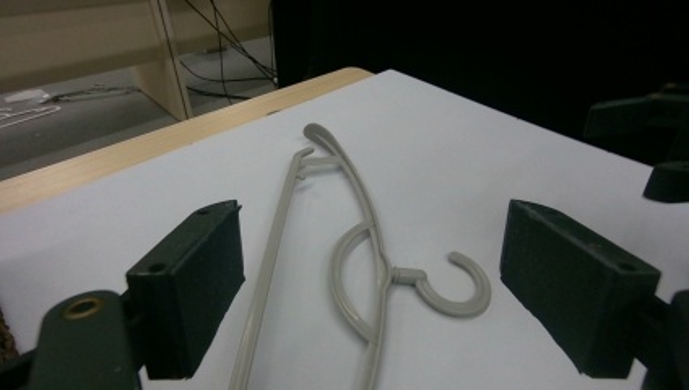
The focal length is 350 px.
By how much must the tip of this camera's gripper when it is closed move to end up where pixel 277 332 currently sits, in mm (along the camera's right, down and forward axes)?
(-59, 93, 143)

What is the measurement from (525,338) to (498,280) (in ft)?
0.174

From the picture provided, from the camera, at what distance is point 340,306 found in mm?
269

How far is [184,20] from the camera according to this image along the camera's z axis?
1.496 meters

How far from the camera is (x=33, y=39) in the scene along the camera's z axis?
1215 mm

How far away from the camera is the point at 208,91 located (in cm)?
192.2

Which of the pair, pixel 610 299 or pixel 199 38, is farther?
pixel 199 38

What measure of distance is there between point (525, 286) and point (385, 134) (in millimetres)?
402

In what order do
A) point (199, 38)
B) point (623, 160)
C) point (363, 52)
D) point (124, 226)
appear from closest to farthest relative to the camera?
point (124, 226) → point (623, 160) → point (363, 52) → point (199, 38)

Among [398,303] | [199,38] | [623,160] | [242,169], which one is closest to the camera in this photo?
[398,303]

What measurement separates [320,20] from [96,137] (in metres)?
1.168

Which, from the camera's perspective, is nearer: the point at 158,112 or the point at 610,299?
the point at 610,299

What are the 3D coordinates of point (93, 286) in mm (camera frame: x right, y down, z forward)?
(-198, 72, 275)

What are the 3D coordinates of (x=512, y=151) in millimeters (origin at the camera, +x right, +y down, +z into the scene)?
(221, -57, 462)

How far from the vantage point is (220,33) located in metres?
1.609

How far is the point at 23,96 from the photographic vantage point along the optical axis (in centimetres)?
187.0

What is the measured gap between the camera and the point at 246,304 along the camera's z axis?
0.273m

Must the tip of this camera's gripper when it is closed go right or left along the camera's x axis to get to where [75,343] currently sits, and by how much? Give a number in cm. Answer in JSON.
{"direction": "left", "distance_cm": 5.0}

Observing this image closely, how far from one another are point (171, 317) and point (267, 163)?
35.5 centimetres

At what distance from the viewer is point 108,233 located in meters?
0.317

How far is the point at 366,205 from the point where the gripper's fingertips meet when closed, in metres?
0.244

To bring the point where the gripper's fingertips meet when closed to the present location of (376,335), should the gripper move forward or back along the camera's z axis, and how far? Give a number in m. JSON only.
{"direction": "forward", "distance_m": 0.141}

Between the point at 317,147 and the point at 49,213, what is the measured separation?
281 mm

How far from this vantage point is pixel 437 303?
27.7 centimetres

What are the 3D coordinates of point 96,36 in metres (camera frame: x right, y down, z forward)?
(-0.944, -0.604, 1.332)

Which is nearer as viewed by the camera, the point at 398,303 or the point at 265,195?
the point at 398,303

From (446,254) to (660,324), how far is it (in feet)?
0.870
